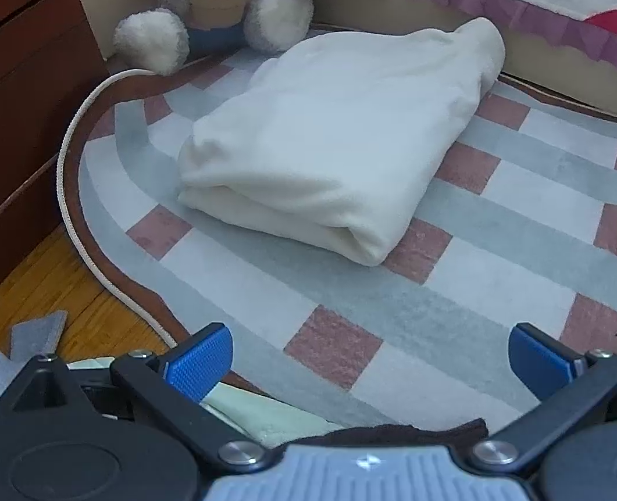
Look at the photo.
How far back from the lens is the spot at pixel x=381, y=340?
Around 351 mm.
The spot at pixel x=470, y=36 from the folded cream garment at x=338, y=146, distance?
roughly 279 mm
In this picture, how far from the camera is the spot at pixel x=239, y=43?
The camera is 669 mm from the spot at pixel x=239, y=43.
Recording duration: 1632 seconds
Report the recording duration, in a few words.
1632 seconds
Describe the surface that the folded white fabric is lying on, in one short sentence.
It is lying on a checked rug with a brown border.
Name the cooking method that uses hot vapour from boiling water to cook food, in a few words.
Steaming
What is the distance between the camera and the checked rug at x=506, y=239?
The checked rug at x=506, y=239 sits about 395 mm away.
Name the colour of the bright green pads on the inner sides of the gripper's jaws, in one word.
Blue
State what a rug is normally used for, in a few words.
Covering and cushioning a floor
